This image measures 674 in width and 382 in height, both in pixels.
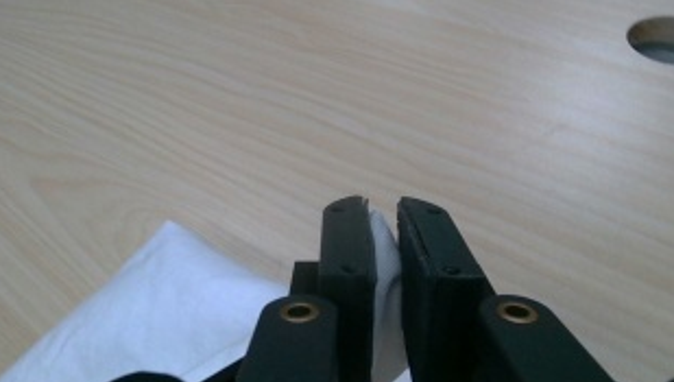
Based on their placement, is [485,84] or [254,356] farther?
[485,84]

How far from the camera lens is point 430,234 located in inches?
3.59

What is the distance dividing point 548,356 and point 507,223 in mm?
163

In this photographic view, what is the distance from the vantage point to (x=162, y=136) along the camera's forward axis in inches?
11.27

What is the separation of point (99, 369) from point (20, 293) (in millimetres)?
75

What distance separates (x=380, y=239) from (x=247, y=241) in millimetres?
132

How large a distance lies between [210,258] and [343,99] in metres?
0.127

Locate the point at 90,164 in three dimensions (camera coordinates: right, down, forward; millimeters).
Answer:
(-145, -15, 278)

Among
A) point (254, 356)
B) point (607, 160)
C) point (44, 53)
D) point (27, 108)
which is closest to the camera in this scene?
point (254, 356)

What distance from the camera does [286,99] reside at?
0.965 ft

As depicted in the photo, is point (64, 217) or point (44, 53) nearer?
point (64, 217)

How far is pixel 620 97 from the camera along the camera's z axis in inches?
10.26

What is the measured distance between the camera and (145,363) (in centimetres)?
18.2

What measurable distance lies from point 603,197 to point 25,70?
1.289 feet

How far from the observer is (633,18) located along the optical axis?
0.306 m

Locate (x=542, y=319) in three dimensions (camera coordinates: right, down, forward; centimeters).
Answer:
(3.1, 1.9, 7.0)

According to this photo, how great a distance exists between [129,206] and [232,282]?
0.087 meters

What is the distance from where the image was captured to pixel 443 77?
28.9 cm

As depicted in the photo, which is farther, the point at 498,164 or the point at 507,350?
the point at 498,164

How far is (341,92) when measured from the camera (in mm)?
292

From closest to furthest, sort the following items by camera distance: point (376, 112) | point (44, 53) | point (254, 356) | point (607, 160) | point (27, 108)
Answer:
point (254, 356)
point (607, 160)
point (376, 112)
point (27, 108)
point (44, 53)

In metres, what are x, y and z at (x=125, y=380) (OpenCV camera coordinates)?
(-0.027, 0.025, 0.060)

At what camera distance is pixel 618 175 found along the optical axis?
0.741ft
